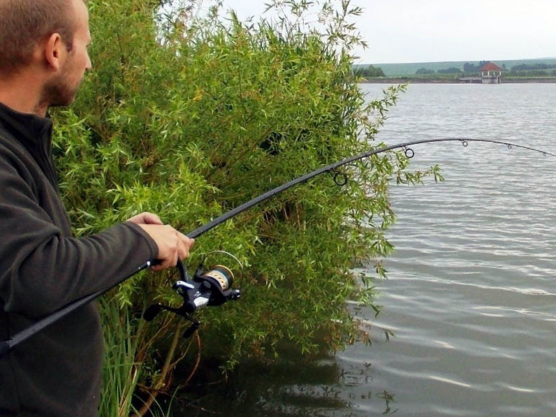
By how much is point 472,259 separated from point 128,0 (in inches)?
271

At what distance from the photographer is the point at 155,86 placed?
14.9 feet

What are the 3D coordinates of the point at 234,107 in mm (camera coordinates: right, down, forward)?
(-269, -624, 4572)

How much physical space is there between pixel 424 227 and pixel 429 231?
0.29 meters

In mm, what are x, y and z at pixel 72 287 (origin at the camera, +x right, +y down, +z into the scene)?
(-496, 191, 1776)

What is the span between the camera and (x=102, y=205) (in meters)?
4.45

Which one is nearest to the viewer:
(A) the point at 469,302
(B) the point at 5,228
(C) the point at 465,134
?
(B) the point at 5,228

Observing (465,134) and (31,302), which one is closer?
(31,302)

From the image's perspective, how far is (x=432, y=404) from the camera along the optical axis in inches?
240

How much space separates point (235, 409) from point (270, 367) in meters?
0.72

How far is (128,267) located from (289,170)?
3.20 m

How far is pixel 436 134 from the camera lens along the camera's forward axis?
26.8 m

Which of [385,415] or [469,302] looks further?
[469,302]

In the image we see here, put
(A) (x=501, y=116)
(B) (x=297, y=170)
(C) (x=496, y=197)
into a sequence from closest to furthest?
1. (B) (x=297, y=170)
2. (C) (x=496, y=197)
3. (A) (x=501, y=116)

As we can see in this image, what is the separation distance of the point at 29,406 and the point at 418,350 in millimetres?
5641

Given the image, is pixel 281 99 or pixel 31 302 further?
pixel 281 99

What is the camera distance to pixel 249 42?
4.92 metres

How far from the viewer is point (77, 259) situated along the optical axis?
1.78 m

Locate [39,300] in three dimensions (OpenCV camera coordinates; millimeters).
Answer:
(-563, 218, 1733)

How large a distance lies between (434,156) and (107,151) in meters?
17.5

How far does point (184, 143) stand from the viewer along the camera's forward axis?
448 centimetres

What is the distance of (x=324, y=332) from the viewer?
22.2 feet

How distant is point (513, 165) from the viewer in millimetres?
18399
